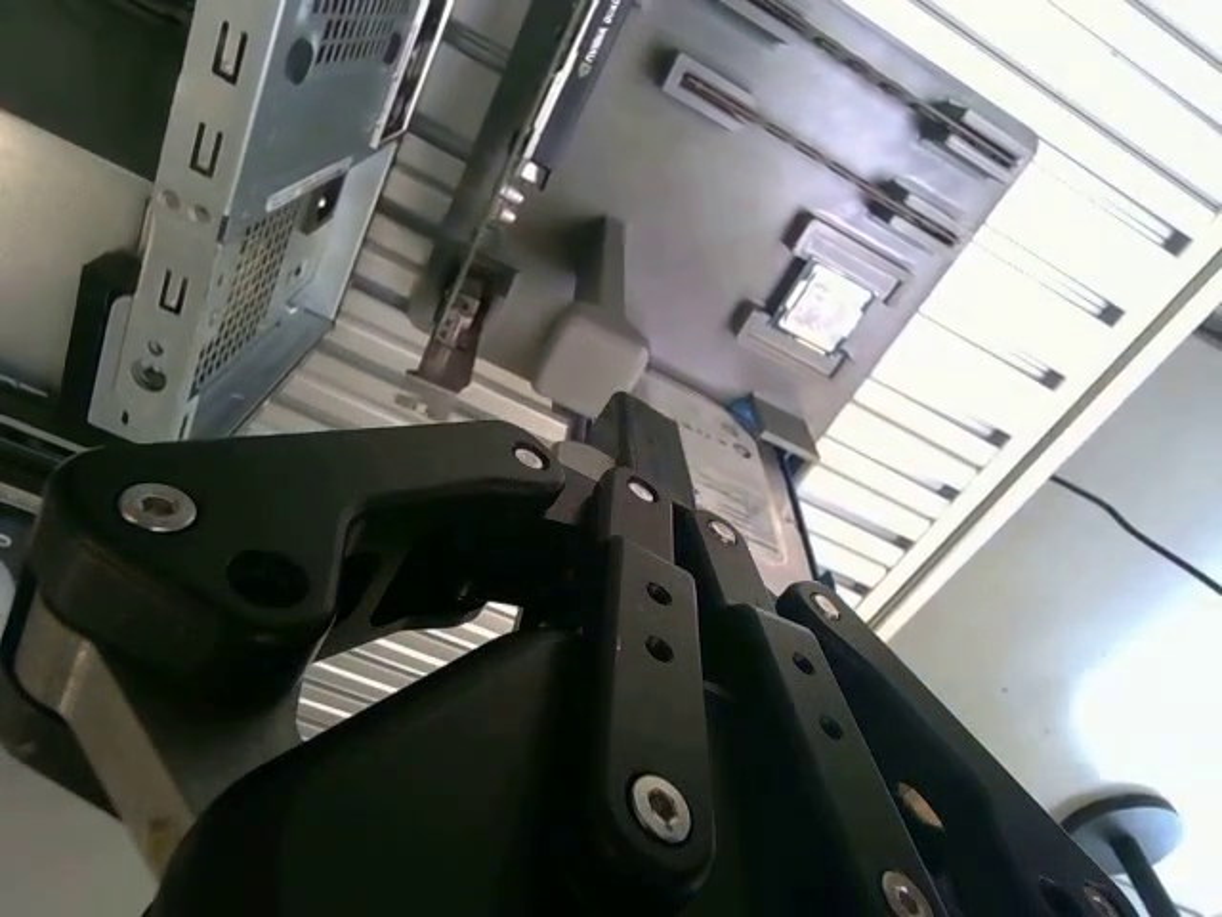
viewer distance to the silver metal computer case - 18cm.
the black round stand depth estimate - 191cm.
